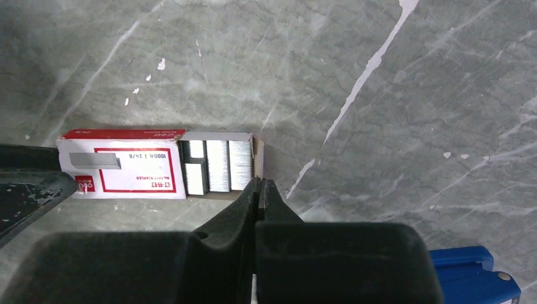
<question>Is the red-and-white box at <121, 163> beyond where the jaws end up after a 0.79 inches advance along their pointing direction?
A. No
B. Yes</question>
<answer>A. No</answer>
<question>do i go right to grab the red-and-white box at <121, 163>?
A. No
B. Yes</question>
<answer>A. No</answer>
